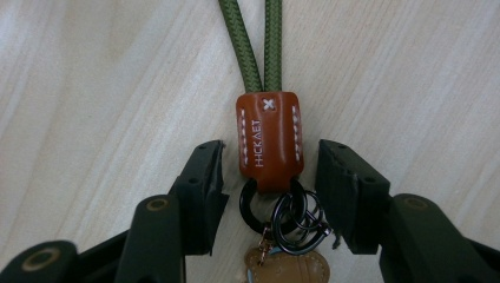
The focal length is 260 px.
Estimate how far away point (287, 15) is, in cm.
10.5
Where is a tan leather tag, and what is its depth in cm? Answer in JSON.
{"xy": [289, 268], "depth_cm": 10.5}
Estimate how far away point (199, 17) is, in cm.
10.5
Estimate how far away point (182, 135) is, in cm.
10.9
